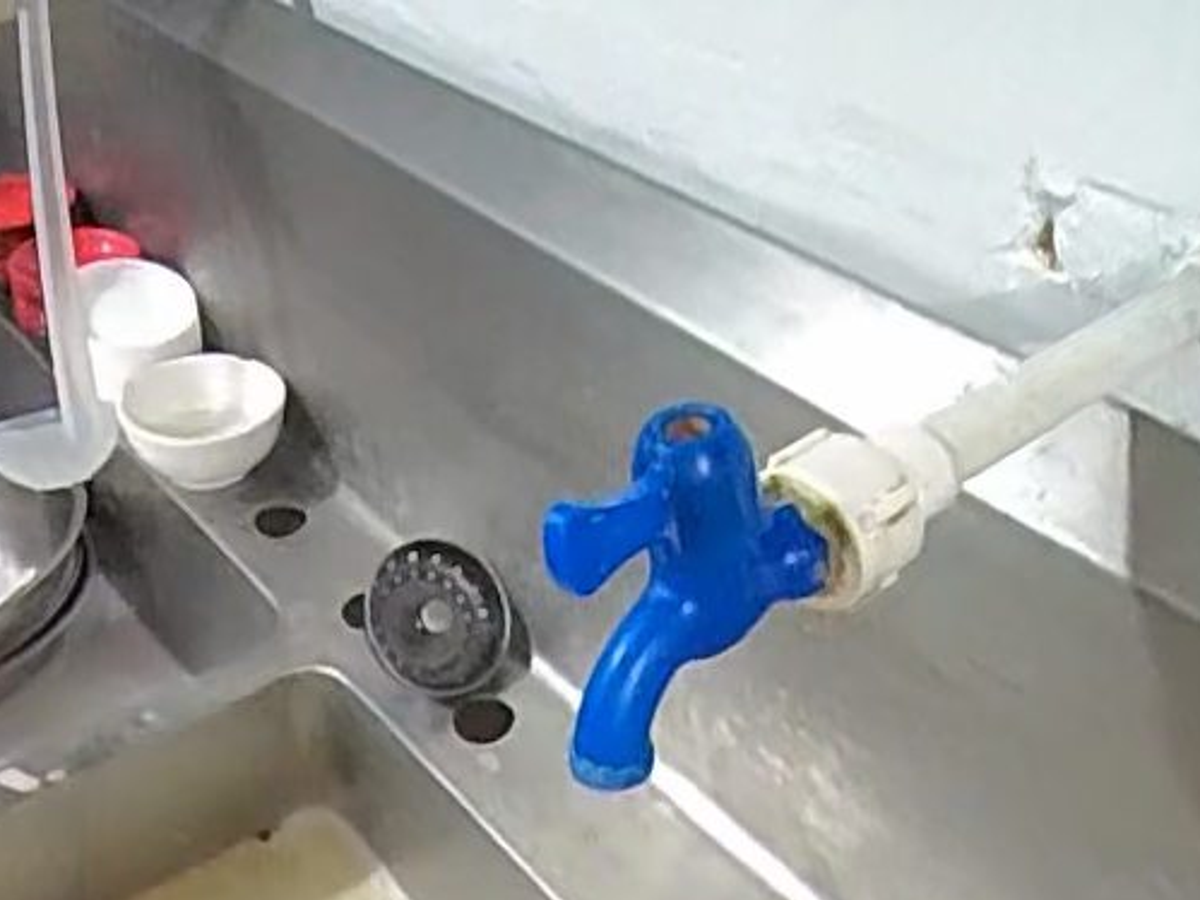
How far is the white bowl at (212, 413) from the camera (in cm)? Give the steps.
Opposite edges: (116, 413), (284, 413)
True span ~ 10.4 cm
Span in pixels = 284 - 116 = 168 px
Focal length ~ 1410 px
Distance = focal length * true span / span in pixels = 1410 * 10.4 / 168 = 87.3 cm
